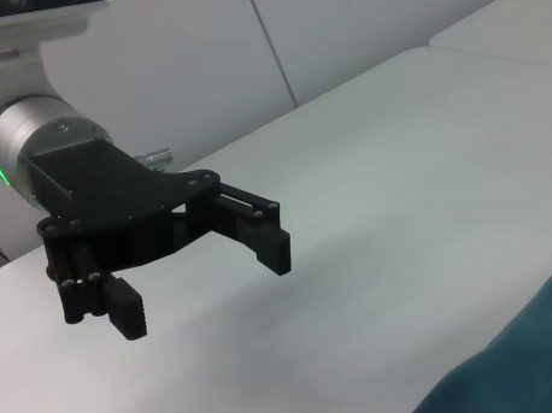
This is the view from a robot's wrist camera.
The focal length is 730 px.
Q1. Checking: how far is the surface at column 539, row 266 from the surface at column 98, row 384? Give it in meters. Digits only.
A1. 0.321

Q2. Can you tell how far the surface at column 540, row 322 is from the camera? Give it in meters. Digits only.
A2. 0.405

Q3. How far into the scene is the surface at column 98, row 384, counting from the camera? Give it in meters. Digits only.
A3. 0.545

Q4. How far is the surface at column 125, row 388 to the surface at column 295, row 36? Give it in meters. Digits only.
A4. 0.547

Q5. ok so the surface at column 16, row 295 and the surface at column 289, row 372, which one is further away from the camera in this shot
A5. surface at column 16, row 295

